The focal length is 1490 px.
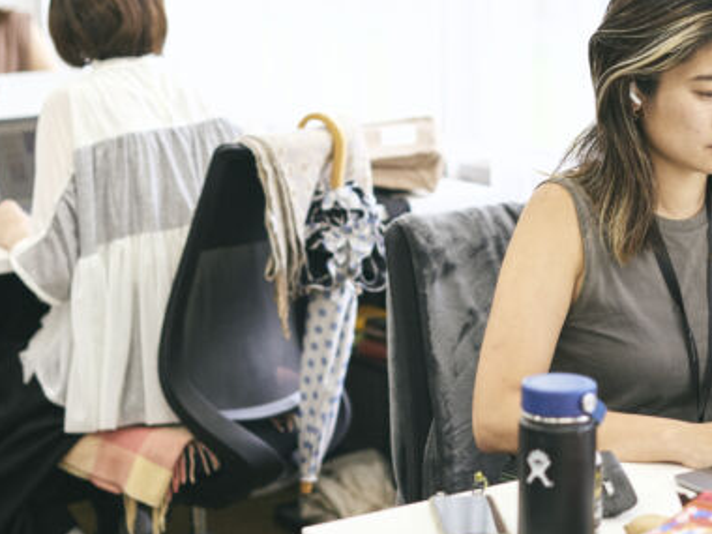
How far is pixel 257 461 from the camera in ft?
8.07

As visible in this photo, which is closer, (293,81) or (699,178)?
(699,178)

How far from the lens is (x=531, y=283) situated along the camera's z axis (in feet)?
5.81

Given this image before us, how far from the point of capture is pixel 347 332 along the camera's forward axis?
259cm

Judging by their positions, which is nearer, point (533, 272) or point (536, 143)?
point (533, 272)

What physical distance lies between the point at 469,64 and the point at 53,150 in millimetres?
1271

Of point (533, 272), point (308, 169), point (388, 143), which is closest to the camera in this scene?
point (533, 272)

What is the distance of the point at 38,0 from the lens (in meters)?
5.29

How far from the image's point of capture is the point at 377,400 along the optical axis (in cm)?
333

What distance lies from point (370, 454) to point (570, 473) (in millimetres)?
2017

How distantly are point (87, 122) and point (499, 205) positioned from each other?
0.80m

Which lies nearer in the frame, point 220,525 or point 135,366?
point 135,366

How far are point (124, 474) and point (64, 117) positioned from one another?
0.60m

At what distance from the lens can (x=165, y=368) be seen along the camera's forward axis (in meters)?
2.43

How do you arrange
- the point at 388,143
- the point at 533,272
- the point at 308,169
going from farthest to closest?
the point at 388,143, the point at 308,169, the point at 533,272

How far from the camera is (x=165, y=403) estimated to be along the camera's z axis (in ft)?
8.18

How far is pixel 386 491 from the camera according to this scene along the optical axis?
10.3 ft

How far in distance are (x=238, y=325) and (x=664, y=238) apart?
85 centimetres

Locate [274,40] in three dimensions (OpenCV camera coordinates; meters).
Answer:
(-0.23, -0.64, 4.19)

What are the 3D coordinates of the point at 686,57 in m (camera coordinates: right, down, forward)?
(0.40, -0.25, 1.78)

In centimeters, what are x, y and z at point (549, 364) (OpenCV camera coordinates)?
(23, 12, 180)

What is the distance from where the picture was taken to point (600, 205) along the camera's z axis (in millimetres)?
1838

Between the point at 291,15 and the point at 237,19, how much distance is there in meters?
0.29
